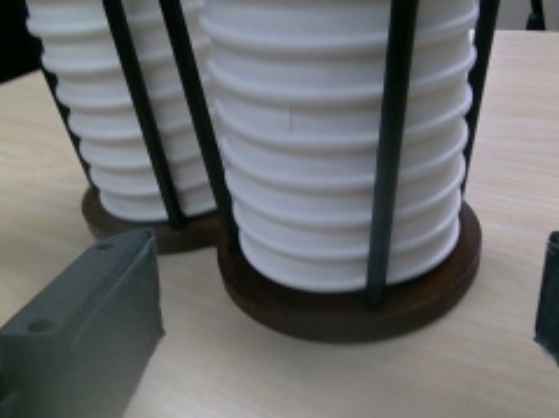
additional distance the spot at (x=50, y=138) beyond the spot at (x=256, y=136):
9.2 inches.
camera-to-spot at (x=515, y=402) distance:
5.6 inches.
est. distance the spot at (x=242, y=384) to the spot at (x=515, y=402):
3.3 inches.
